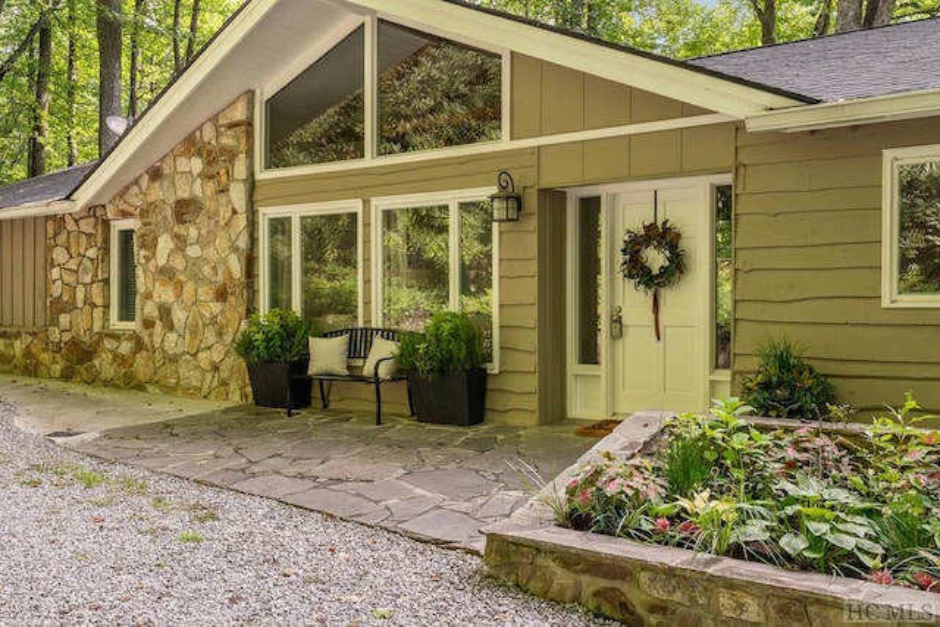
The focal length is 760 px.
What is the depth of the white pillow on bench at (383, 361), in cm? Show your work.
Opposite edges: (384, 338), (372, 378)
True size ≈ 35.7 cm
Size in pixels = √((384 - 372)² + (378 - 338)²) = 42 px
Depth = focal length × true size / size in pixels = 760 × 35.7 / 42 = 646.0 cm
